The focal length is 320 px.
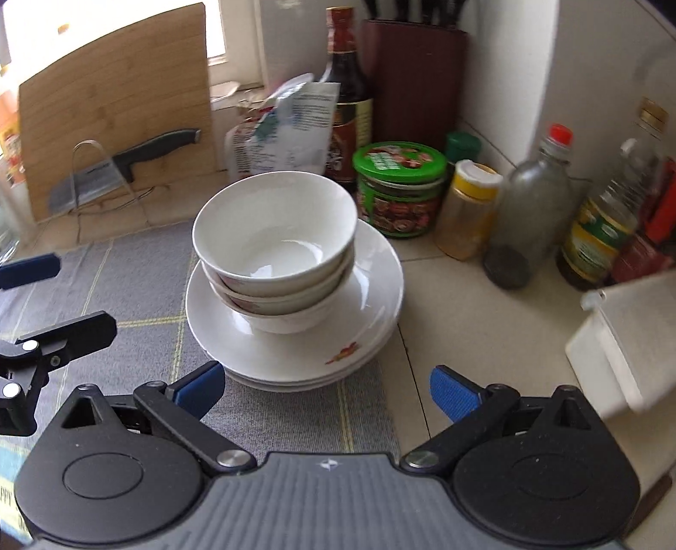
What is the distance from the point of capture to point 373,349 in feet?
0.721

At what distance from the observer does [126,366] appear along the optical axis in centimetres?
24.8

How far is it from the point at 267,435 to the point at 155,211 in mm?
369

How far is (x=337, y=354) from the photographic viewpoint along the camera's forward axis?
23.0cm

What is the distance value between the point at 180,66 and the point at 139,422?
1.365 feet

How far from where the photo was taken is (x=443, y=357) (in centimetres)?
25.7

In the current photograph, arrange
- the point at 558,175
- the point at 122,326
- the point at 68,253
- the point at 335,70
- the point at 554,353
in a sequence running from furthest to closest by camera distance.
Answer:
the point at 68,253 → the point at 335,70 → the point at 122,326 → the point at 554,353 → the point at 558,175

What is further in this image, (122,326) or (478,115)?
(478,115)

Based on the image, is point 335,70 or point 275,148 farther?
point 275,148

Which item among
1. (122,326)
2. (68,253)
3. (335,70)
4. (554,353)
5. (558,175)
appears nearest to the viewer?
(558,175)

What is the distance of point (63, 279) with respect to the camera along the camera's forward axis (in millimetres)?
326

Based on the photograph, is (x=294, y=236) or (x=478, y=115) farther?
(x=478, y=115)

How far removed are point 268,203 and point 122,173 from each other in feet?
0.877

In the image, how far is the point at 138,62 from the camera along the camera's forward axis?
292 mm

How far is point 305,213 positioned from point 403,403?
0.546 feet

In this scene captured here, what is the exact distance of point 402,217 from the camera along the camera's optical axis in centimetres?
33.1

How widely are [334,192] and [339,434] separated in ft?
0.580

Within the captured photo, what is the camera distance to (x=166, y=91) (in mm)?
319

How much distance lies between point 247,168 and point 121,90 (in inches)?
8.83

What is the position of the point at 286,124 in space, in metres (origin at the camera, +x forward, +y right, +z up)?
(0.348, -0.060, 0.180)

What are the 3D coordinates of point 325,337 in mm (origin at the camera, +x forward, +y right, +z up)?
(246, -10, -48)

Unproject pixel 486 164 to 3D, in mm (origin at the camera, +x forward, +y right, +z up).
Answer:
(325, 171, 129)

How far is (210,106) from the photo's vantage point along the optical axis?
0.342 metres
